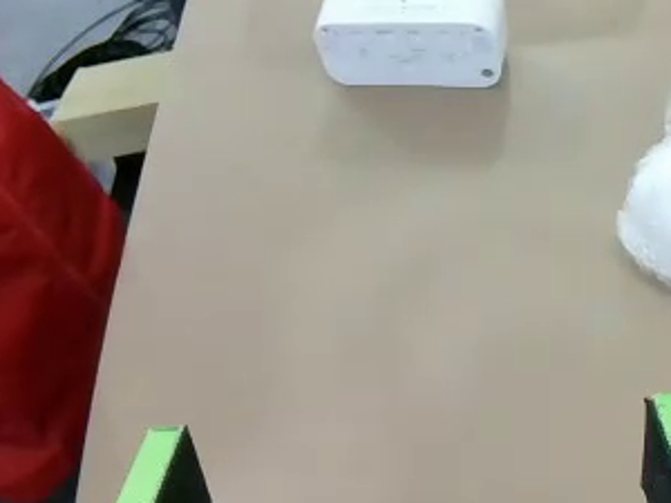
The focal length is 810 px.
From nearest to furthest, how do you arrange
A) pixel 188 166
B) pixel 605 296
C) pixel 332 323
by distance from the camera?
pixel 605 296, pixel 332 323, pixel 188 166

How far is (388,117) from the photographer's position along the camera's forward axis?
0.601m

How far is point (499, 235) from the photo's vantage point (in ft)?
1.720

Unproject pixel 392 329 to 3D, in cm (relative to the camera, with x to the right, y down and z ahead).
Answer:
(3.5, 4.9, 50.7)

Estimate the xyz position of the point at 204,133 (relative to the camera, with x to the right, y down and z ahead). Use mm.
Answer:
(-105, -93, 639)

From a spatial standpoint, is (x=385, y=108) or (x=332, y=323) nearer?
(x=332, y=323)

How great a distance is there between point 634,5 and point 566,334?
29.8cm

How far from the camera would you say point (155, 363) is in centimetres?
53.6

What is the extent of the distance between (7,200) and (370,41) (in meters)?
0.312

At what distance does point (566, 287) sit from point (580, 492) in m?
0.132

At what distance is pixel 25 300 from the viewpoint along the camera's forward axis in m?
0.641

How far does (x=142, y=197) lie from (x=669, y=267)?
38.8cm

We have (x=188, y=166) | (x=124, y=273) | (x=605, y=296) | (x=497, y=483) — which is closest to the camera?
(x=497, y=483)

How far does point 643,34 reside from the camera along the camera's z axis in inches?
23.10

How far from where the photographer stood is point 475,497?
0.438 m

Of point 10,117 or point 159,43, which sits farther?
point 159,43

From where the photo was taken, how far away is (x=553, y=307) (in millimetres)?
488

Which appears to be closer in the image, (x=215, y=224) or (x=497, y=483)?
(x=497, y=483)

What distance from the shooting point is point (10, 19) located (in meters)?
2.408

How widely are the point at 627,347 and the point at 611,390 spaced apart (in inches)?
1.15

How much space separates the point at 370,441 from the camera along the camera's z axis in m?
0.471

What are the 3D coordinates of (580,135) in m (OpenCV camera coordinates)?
(0.172, -0.081, 0.550)

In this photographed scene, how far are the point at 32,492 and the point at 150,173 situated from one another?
1.040 ft
